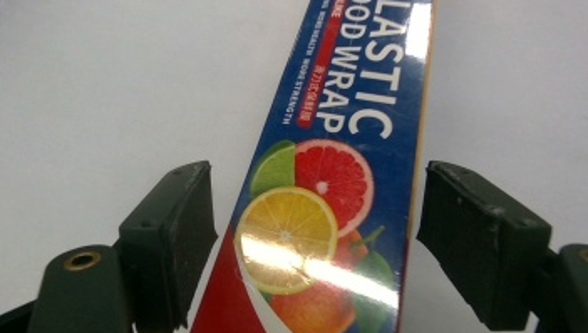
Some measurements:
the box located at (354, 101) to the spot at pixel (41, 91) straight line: 7.8 in
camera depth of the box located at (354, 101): 4.9 in
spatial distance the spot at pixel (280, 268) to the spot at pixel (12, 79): 9.0 in
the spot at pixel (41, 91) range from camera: 8.6 in
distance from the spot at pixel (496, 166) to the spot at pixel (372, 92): 3.3 in
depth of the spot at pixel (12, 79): 8.9 in
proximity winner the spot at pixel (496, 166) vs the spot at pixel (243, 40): The spot at pixel (496, 166)
